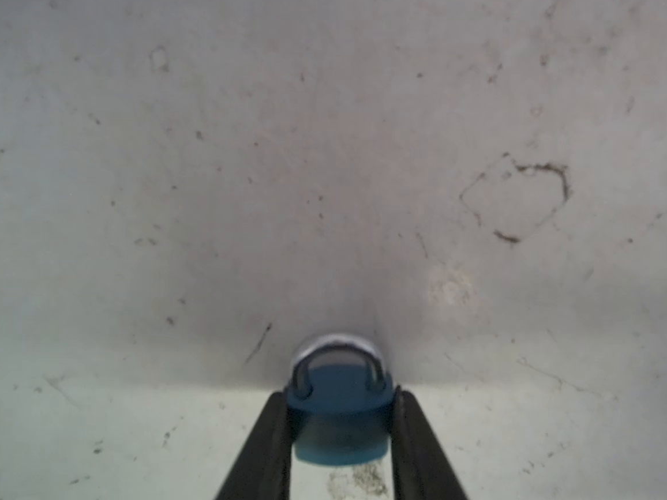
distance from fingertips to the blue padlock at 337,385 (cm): 1.0
